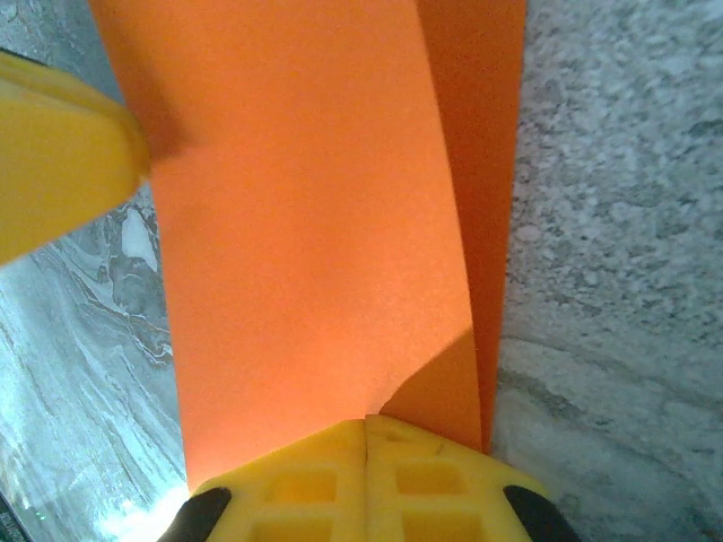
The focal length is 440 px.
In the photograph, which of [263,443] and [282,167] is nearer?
[282,167]

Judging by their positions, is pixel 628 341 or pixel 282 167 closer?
pixel 628 341

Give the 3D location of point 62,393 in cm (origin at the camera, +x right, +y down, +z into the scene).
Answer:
(-15.1, 6.1, 21.9)

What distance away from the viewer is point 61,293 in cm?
19.0

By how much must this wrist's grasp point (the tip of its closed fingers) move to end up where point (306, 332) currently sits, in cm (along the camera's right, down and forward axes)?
(-1.3, -2.2, 0.4)

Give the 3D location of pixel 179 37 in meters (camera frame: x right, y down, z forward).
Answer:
(-0.042, -0.053, 0.100)

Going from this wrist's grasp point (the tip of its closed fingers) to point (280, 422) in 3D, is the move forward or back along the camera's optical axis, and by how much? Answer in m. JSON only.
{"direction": "forward", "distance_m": 0.017}

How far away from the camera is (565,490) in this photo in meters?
0.07

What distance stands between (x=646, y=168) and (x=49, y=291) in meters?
0.23

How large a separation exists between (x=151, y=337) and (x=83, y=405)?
9.4 centimetres

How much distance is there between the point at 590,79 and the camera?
0.06 metres

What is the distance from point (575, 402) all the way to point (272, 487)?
0.05 meters

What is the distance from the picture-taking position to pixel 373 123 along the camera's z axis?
0.07m

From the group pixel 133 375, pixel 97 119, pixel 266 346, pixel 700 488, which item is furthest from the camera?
pixel 133 375

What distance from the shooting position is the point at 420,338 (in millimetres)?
79

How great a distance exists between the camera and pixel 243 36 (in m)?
0.09

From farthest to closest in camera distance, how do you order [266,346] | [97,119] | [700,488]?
[266,346] → [97,119] → [700,488]

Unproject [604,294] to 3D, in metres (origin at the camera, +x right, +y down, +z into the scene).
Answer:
(0.034, 0.003, 0.061)

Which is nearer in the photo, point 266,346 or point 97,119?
point 97,119

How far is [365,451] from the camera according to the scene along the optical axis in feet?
0.24

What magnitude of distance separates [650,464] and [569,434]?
0.01 meters

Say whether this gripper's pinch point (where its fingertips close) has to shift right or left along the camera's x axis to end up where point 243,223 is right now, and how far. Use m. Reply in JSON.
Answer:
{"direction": "left", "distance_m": 0.029}

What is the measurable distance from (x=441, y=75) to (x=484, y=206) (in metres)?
0.02

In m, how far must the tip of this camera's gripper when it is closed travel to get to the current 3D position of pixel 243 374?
0.04

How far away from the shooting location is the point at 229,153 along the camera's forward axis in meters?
0.10

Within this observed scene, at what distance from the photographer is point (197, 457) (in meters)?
0.14

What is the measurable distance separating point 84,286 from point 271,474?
0.473ft
